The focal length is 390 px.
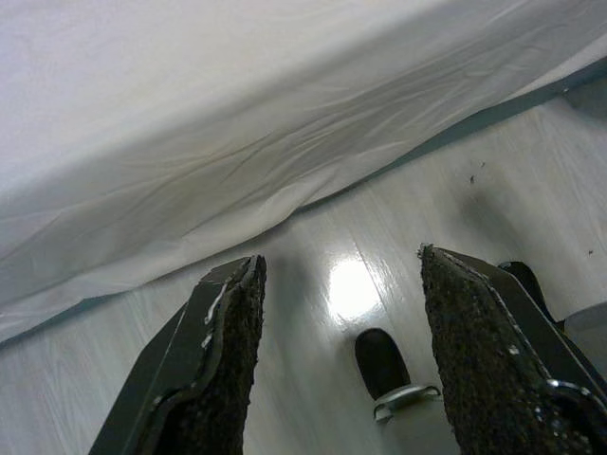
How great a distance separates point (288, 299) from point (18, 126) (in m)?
0.472

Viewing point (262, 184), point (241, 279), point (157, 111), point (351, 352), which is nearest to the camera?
point (241, 279)

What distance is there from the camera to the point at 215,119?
23.5cm

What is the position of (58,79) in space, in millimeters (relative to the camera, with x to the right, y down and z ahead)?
(-147, -89, 228)

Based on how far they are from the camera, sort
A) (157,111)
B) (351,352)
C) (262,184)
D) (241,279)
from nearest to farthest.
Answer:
(241,279)
(157,111)
(262,184)
(351,352)

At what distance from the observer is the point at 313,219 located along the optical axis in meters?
0.652

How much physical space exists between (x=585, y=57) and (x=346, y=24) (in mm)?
304

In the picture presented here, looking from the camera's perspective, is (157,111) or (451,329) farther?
(157,111)

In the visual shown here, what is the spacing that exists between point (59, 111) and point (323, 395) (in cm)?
55.4

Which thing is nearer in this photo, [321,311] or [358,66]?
[358,66]

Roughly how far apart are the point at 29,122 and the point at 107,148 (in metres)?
0.047

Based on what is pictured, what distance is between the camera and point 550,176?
637mm

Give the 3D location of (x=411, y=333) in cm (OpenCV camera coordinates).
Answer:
(17.0, 17.0, 62.8)

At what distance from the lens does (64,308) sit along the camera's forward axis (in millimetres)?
420

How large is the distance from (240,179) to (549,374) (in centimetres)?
26.7

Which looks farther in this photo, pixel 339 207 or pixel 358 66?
pixel 339 207

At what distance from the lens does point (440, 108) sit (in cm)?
35.0

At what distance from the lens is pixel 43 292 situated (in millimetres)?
357

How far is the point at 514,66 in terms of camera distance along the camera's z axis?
13.10 inches

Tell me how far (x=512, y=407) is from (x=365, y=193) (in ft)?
1.951

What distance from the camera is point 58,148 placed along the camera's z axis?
22.6 centimetres

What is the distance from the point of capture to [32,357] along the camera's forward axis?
658 millimetres

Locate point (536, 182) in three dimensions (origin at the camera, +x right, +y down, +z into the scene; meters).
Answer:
(0.380, -0.076, 0.638)
